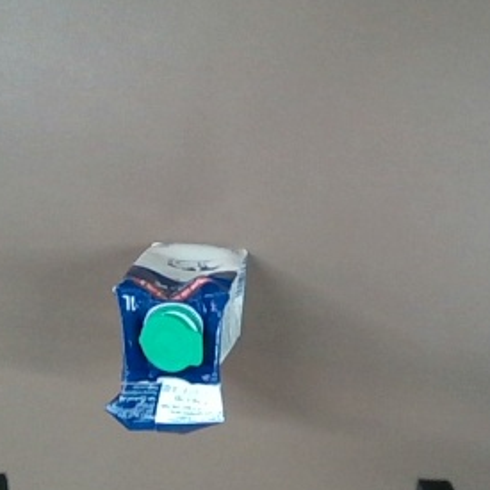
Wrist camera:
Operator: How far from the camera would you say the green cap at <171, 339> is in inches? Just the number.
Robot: 13.2
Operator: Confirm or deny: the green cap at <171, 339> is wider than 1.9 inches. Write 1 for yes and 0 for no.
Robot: 0
